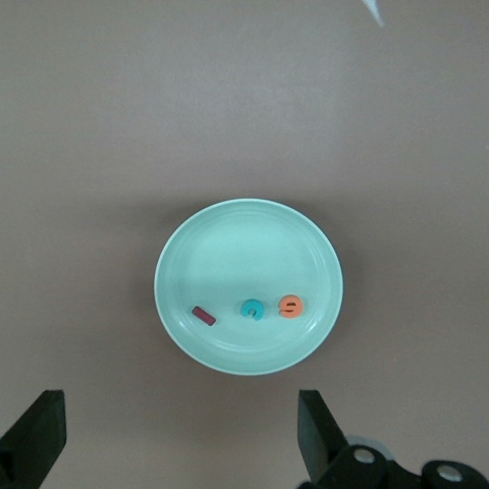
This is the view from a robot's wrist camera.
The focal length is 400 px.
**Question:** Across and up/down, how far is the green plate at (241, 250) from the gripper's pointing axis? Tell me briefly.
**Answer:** Shift 4.6 cm right and 3.8 cm up.

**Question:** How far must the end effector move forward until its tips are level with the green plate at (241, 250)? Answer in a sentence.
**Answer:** Depth-wise, along the approach, the green plate at (241, 250) lies in front of the fingers by 26.6 cm.

